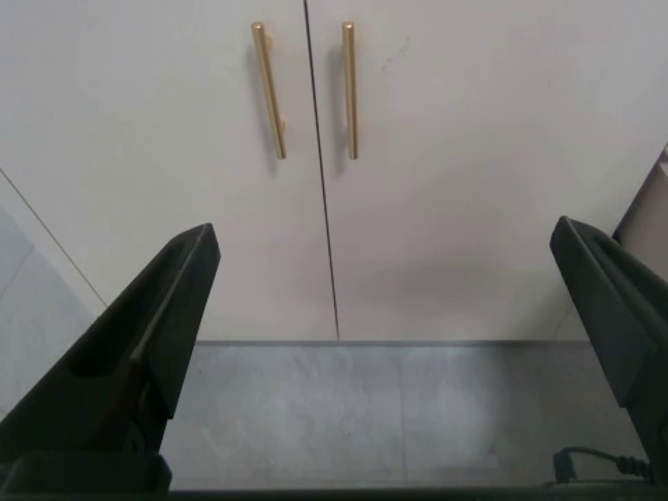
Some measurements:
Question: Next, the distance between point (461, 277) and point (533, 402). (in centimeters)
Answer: The distance is about 34.4 cm.

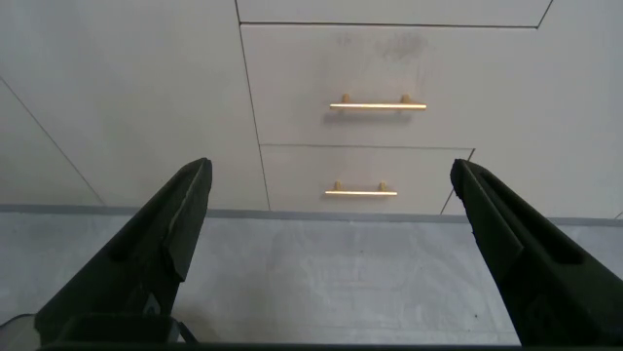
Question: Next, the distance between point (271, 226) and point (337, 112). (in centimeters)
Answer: The distance is about 36.7 cm.

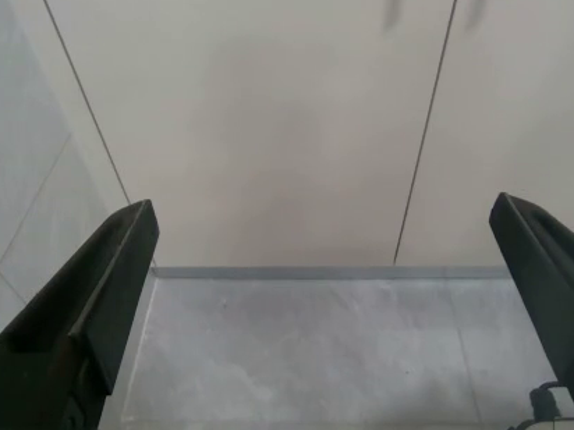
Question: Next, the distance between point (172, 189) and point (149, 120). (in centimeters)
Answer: The distance is about 10.9 cm.

